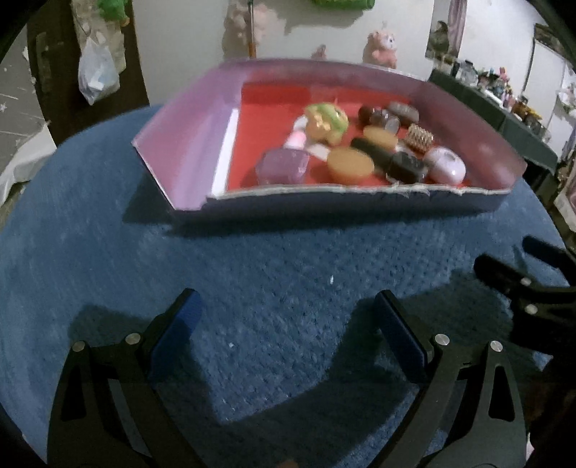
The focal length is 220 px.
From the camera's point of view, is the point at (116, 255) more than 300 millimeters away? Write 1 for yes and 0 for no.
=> 0
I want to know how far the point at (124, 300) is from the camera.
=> Approx. 105 millimeters
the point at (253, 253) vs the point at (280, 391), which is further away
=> The point at (253, 253)
